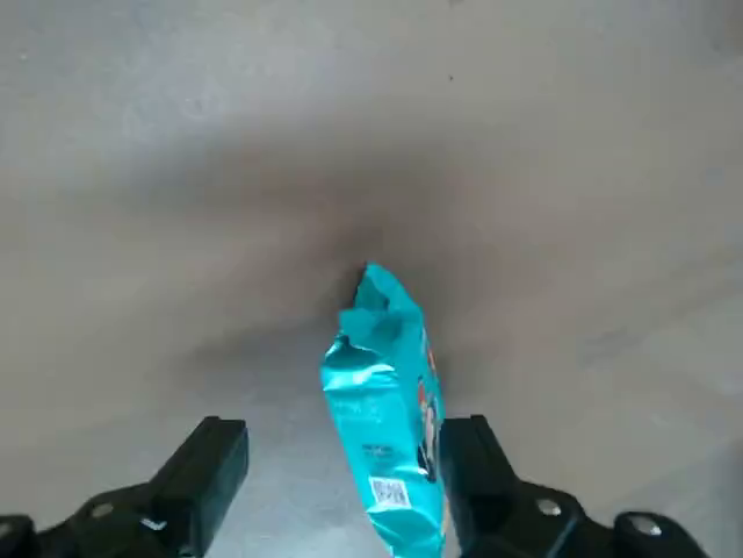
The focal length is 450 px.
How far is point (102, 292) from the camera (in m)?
0.176
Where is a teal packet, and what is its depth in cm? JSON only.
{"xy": [377, 371], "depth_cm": 15.8}
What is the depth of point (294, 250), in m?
0.187
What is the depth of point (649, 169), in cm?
20.9
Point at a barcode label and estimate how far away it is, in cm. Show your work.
Location: (390, 493)
Edges: (373, 491), (407, 493)
Span in the image = sqrt((407 - 373)^2 + (493 - 491)^2) = 34 px
Real span ≈ 1.4 cm
Depth = focal length * real span / span in the image = 450 * 1.4 / 34 = 18.5 cm
